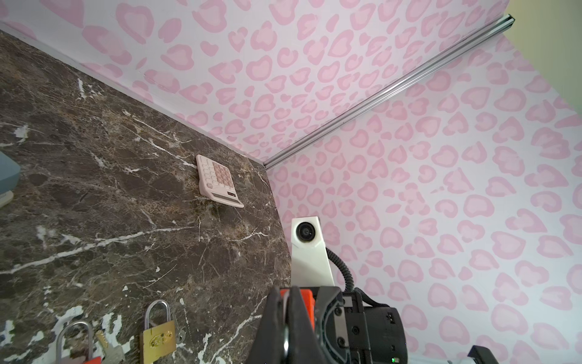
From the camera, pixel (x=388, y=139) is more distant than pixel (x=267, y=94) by 14.4 centimetres.
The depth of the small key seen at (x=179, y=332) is 33.5 centimetres.
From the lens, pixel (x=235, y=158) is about 72.3 centimetres away.
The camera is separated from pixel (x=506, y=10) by 63.7 centimetres.
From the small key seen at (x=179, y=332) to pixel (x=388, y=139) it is 80.4 centimetres.
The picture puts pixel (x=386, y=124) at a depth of 77.5 centimetres.
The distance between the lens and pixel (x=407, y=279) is 67.0 centimetres.
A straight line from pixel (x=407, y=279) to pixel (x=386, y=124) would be 51.6 centimetres long.
